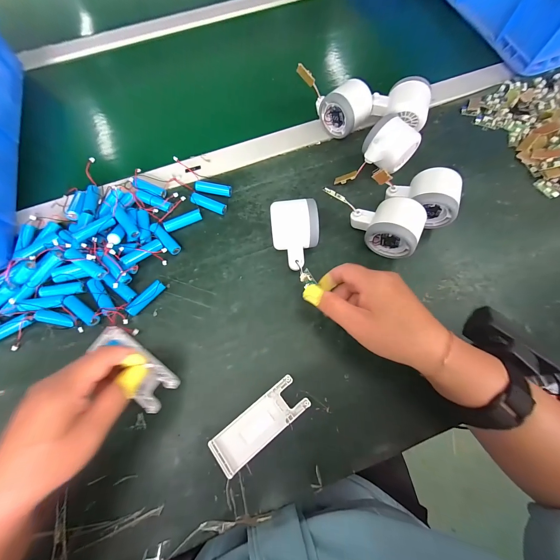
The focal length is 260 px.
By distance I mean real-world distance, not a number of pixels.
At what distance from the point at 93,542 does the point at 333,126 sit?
0.566m

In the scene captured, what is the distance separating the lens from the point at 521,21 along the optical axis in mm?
393

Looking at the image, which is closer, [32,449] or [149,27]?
[32,449]

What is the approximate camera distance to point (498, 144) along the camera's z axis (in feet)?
1.287

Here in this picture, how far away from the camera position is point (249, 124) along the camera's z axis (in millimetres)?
967

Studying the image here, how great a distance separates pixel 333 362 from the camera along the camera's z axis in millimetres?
296

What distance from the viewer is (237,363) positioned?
0.297m

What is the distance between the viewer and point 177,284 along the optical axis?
0.331 metres

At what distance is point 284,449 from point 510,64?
66.7cm

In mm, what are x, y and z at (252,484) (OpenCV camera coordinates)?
(-28, 205, 258)

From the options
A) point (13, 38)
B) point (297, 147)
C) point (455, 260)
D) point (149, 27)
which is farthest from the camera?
point (13, 38)

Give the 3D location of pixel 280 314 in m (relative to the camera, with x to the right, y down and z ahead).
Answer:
(0.000, 0.042, 0.312)

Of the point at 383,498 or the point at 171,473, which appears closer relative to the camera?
the point at 171,473

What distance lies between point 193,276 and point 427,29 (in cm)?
74.3

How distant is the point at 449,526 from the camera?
0.825 m

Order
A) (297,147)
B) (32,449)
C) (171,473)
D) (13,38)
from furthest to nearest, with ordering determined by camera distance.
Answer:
(13,38)
(297,147)
(171,473)
(32,449)

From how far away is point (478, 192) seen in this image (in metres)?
0.369

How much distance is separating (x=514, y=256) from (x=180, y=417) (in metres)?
0.452

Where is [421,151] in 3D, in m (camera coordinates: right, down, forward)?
(0.218, -0.198, 0.396)

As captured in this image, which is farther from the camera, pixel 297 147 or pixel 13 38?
pixel 13 38

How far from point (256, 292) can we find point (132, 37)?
1.868 feet

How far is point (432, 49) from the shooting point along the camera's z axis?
0.582 meters

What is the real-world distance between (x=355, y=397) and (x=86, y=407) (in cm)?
25.4
